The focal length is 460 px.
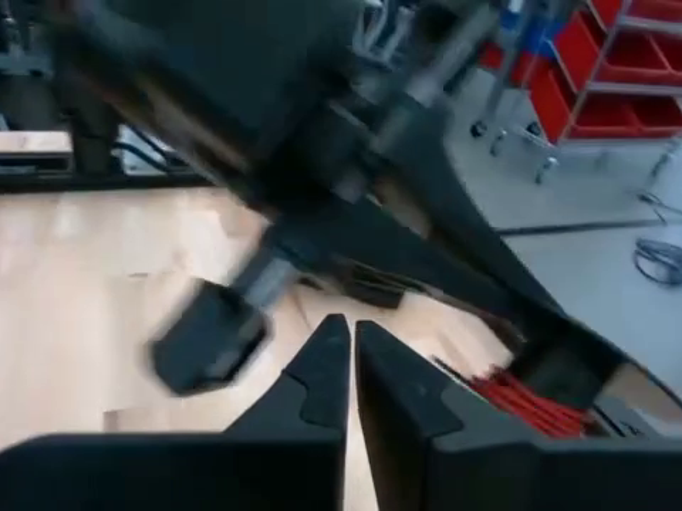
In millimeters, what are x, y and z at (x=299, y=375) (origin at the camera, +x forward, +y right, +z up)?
(74, -7, -19)

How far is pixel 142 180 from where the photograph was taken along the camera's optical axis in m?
0.561

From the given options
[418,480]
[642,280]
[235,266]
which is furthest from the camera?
[642,280]

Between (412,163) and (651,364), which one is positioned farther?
(651,364)

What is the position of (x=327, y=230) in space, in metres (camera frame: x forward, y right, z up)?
(0.143, -0.005, 0.008)

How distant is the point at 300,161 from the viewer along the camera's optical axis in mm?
143

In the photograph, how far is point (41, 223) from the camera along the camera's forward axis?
0.473 metres

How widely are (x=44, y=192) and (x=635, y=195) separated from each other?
332.3cm

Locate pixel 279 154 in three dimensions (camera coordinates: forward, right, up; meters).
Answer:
(0.142, -0.020, 0.032)

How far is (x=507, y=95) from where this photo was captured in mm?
3301

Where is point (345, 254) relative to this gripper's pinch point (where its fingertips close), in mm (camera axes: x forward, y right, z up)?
(34, -2, 19)

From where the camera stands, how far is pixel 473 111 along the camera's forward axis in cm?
371.0

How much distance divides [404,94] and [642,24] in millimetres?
3071

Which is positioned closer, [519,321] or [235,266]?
[519,321]

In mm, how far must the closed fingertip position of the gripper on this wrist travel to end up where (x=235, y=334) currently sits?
50

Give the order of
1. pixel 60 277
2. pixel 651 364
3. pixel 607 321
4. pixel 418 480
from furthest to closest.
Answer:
pixel 607 321 > pixel 651 364 > pixel 60 277 > pixel 418 480

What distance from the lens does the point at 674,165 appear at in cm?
362.4

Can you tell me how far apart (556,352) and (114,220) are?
486mm

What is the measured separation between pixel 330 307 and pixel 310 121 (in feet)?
1.069

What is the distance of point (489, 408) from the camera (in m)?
0.067

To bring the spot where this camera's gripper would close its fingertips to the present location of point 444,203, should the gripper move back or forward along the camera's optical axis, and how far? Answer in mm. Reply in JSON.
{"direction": "forward", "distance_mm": 40}

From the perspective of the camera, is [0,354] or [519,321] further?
[0,354]

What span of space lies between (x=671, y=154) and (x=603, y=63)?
1.284 meters

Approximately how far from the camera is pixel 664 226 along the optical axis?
8.850 feet

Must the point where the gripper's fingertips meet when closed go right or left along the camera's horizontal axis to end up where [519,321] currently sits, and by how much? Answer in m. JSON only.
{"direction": "right", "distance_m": 0.053}

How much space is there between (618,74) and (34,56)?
308.3 cm

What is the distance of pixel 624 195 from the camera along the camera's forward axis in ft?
9.728
